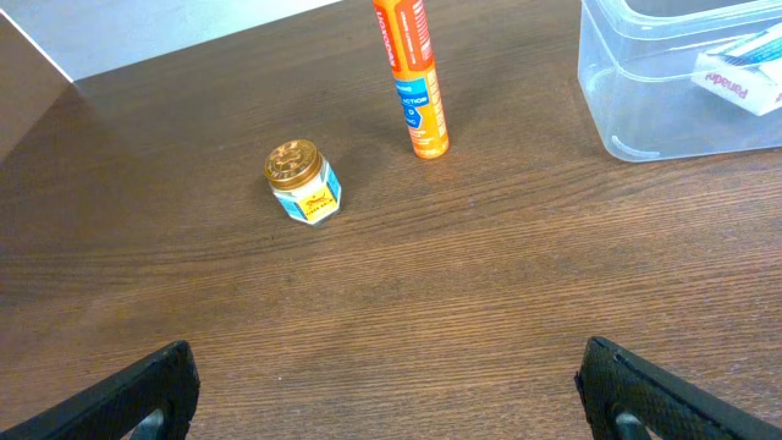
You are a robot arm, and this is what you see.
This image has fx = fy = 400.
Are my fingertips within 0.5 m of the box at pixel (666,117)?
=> Yes
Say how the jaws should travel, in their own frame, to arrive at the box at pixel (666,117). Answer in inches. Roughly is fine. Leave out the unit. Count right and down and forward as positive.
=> 6, -1, 6
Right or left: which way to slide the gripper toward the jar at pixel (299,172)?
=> left
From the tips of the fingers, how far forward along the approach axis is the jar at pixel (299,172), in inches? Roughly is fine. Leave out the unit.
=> 7
